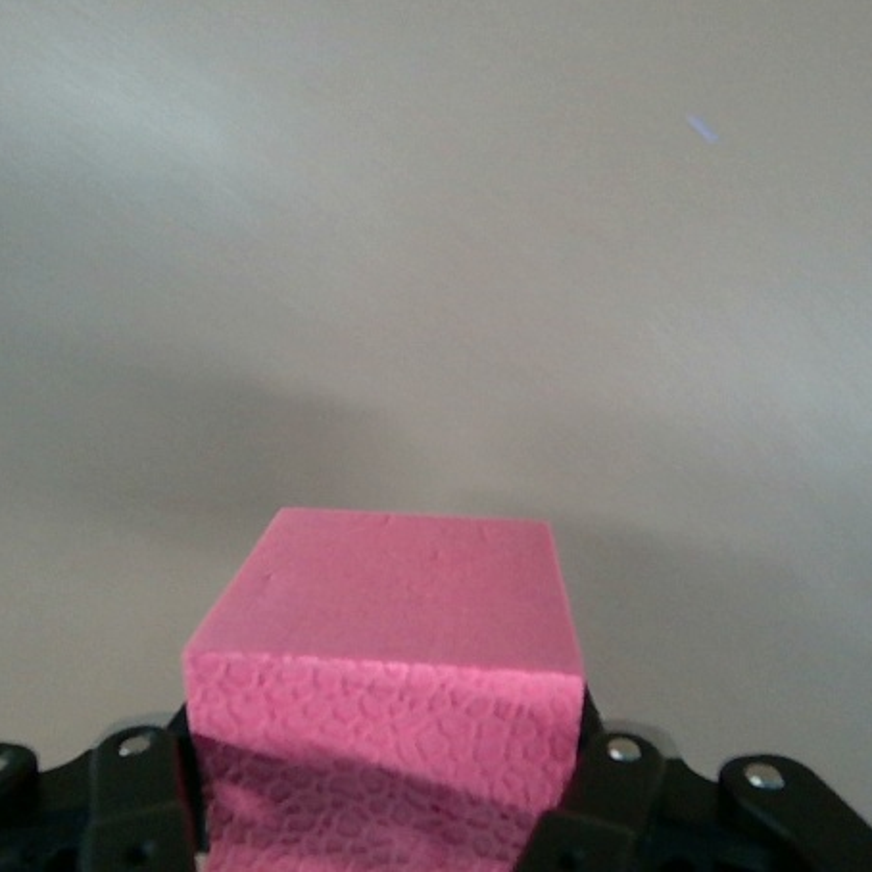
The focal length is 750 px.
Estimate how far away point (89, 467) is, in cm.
29.7
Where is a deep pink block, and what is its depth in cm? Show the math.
Location: (385, 669)
Edge pixels: (187, 690), (582, 690)
Apparent span = 582 − 187 = 395 px
True span ≈ 6.1 cm
Distance = focal length × true span ÷ apparent span = 750 × 6.1 ÷ 395 = 11.6 cm
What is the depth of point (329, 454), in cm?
29.0
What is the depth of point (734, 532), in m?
0.28
